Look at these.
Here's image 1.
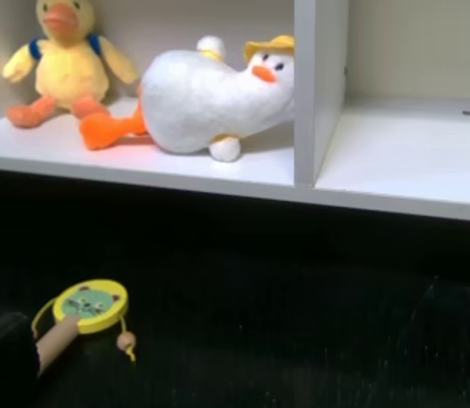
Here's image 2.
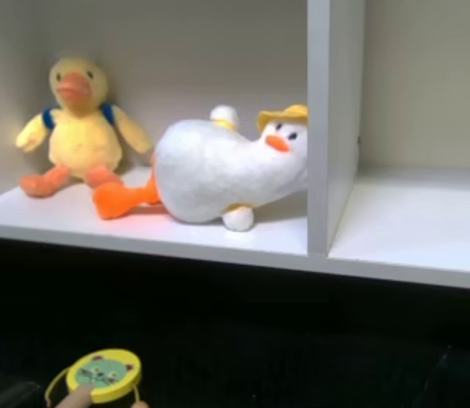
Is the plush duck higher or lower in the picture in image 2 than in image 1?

Lower

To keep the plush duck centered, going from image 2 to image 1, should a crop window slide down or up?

Up

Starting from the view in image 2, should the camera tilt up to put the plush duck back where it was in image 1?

No

